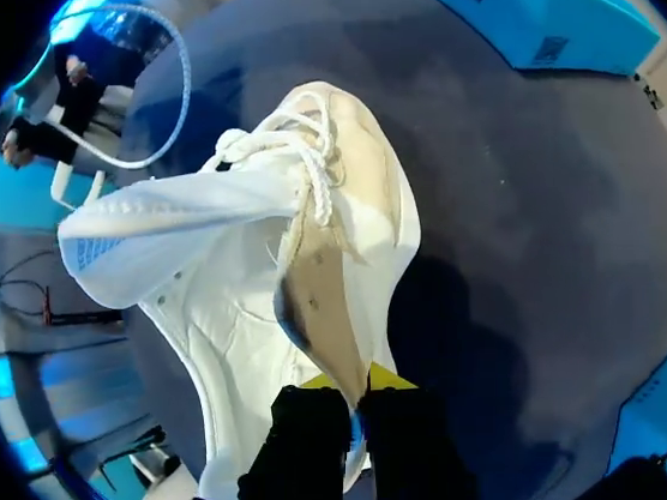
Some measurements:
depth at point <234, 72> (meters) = 0.274
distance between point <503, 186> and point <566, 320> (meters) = 0.131
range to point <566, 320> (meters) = 0.140
